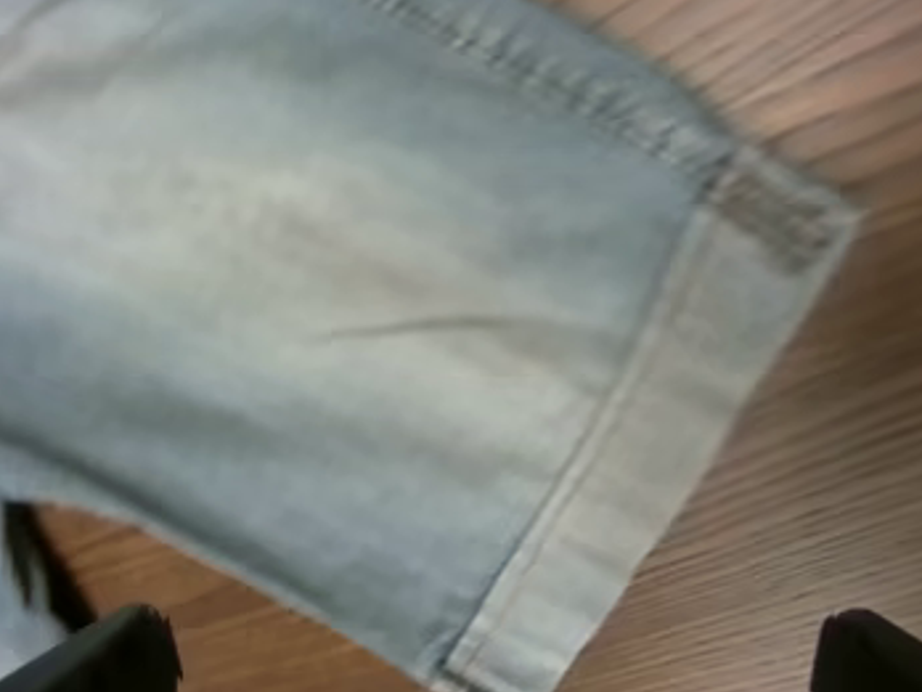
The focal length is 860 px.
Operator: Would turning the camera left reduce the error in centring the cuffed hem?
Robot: no
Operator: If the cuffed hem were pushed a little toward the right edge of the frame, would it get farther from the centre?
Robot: yes
